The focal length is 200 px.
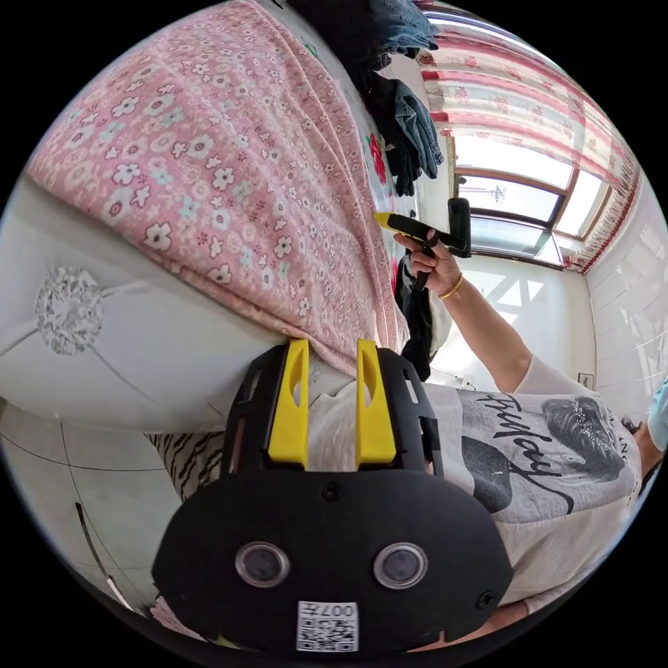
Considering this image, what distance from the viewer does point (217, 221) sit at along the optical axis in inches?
2.71

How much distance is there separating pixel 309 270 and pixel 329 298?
0.144ft

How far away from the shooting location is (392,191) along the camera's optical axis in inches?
19.63

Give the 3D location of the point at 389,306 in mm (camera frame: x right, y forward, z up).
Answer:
(106, 379, 66)

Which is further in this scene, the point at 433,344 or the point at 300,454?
the point at 433,344

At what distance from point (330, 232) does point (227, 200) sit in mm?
119

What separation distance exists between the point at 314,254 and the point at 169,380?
0.434 feet

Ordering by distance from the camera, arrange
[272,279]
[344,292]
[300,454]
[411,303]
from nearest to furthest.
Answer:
[300,454], [272,279], [344,292], [411,303]

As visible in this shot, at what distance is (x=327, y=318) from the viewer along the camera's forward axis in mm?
173

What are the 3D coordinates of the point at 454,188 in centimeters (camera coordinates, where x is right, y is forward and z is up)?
(135.7, 158.9, 171.6)

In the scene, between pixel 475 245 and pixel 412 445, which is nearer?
pixel 412 445

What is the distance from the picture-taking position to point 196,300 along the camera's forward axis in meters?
0.073

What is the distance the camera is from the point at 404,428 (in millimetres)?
70

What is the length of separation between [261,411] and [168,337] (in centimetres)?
5.1

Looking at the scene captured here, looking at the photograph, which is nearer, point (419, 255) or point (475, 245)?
point (419, 255)

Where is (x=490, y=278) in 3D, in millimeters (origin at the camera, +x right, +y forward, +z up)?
(1935, 1921, 757)

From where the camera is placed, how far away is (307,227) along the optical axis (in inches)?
5.34

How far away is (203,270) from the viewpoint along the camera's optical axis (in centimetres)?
6.9

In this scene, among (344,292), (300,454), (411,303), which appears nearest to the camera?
(300,454)

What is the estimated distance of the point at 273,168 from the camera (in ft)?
0.306

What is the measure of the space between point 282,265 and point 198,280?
5.4cm

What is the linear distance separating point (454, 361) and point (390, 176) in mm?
2113

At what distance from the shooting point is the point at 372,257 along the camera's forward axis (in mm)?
275
